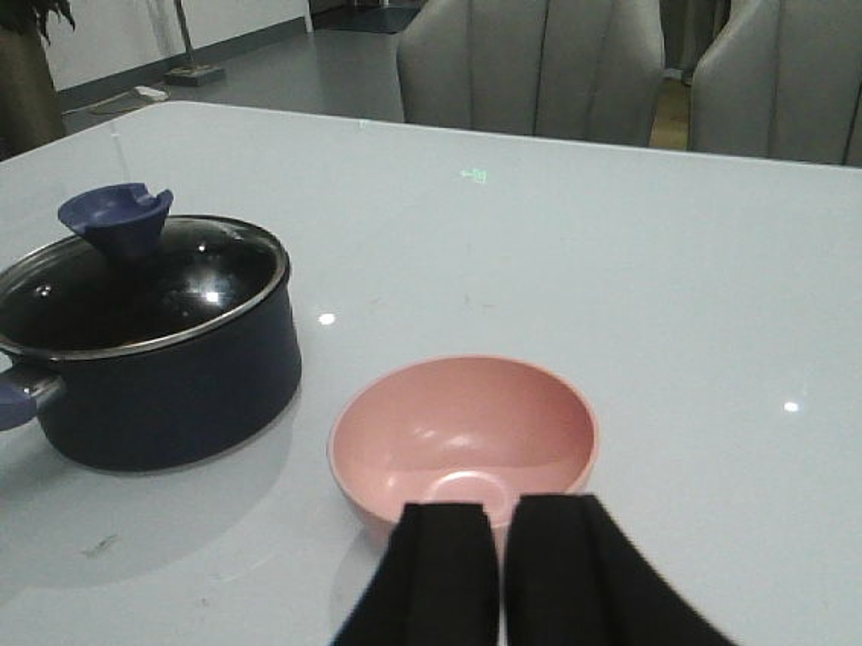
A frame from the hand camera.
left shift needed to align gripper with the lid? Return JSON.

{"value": true}

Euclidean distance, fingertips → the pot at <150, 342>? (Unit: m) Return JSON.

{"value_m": 0.328}

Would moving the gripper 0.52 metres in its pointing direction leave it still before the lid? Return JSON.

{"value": false}

